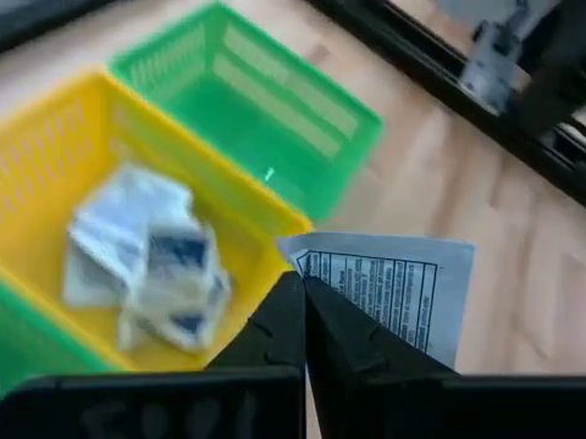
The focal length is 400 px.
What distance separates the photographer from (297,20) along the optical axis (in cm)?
40.2

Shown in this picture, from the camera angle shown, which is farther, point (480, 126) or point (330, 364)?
point (480, 126)

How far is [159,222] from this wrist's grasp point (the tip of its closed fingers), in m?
0.124

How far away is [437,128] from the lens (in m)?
0.401

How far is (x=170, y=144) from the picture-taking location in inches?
8.66

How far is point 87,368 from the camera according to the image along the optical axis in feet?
0.492

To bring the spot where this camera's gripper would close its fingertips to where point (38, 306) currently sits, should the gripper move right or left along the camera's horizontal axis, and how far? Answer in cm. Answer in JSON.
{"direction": "left", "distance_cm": 10.3}

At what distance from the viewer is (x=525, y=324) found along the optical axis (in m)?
0.318

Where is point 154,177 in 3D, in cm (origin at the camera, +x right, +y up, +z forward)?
(-8.1, 2.5, 22.6)

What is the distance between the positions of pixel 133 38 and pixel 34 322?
24.7 centimetres

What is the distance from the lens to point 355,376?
62 millimetres

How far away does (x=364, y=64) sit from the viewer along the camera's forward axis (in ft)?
1.345

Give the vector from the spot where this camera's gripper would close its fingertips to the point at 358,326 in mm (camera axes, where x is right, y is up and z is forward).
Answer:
(8, 0, -34)

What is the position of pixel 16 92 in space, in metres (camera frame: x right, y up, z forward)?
(-0.182, 0.084, 0.248)

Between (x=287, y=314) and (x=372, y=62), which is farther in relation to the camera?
(x=372, y=62)

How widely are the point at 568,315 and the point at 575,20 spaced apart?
0.252 metres

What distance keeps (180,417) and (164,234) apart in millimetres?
172

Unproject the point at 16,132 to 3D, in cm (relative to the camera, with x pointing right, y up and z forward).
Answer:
(-13.2, 4.2, 18.1)

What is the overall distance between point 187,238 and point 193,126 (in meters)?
0.120

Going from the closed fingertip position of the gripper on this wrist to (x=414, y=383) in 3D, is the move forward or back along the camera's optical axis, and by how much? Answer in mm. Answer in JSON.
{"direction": "back", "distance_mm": 66}

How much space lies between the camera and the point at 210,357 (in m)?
0.212

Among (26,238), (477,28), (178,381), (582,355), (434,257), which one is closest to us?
(178,381)

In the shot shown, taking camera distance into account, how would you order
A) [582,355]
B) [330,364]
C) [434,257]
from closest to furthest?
[330,364] → [434,257] → [582,355]

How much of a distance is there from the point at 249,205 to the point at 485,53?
39.3cm

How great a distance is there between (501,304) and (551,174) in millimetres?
190

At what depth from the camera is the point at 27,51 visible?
266 millimetres

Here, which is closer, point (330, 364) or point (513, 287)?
point (330, 364)
